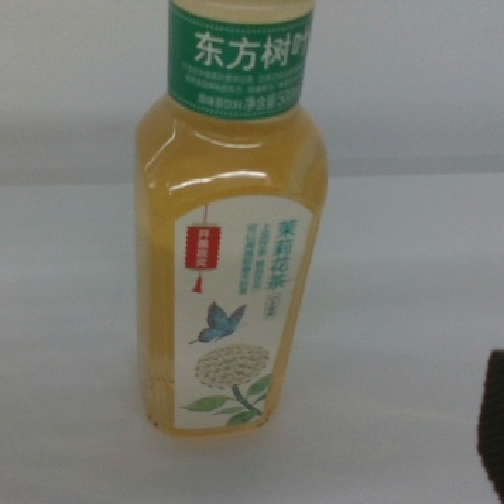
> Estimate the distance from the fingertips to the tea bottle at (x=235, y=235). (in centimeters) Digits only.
8.7
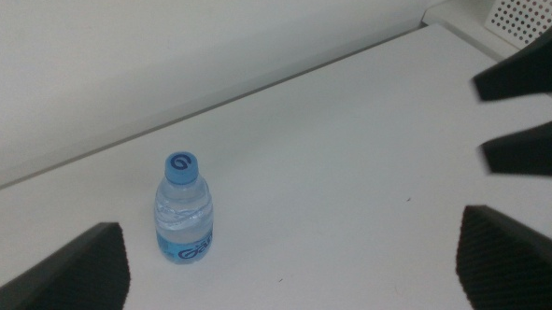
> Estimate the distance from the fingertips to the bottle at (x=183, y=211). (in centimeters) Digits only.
35.1
